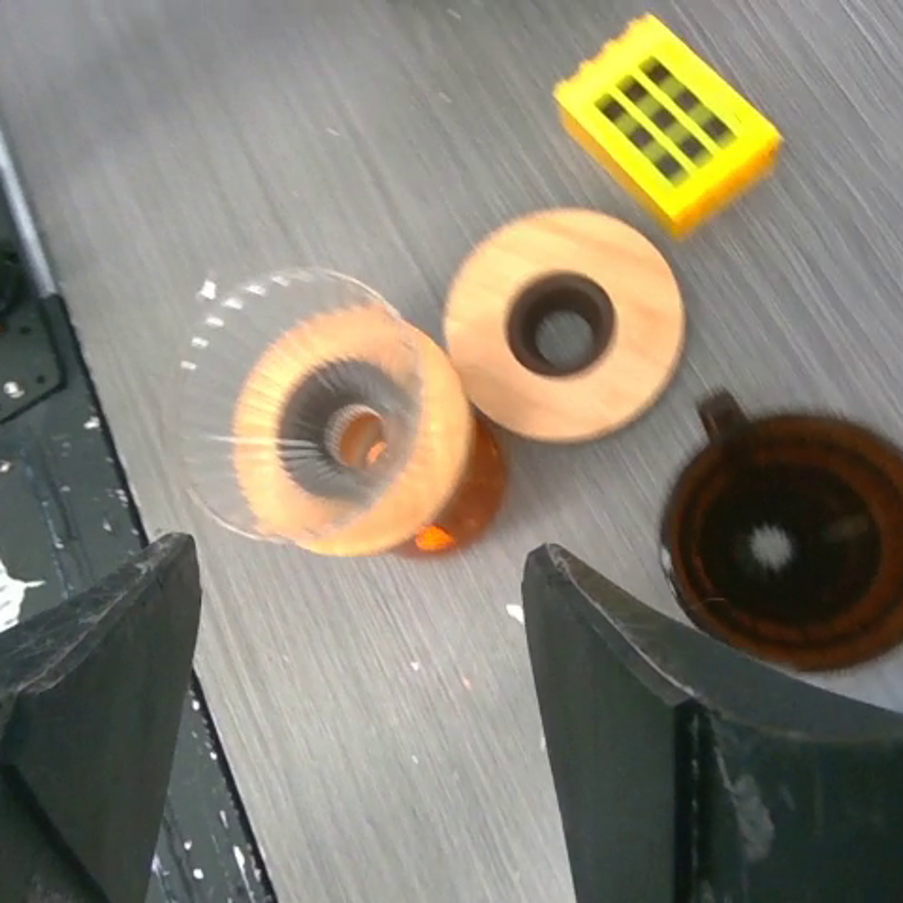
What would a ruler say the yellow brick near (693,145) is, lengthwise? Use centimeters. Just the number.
11
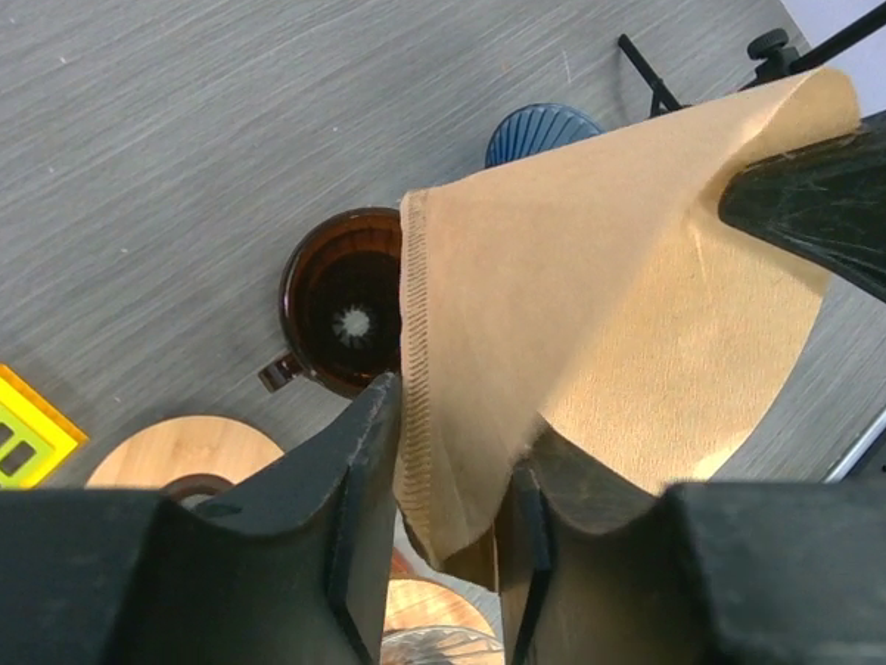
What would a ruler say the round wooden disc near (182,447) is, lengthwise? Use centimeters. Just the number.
9
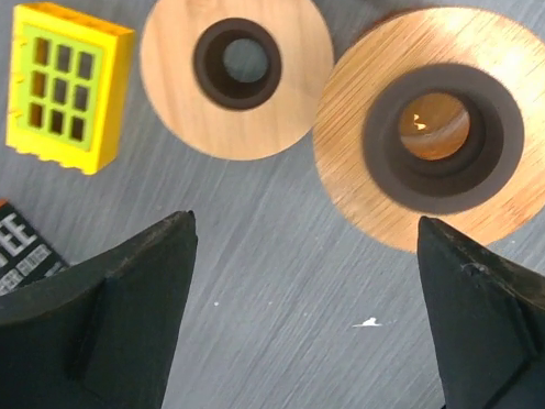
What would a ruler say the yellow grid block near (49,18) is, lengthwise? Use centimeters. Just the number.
10
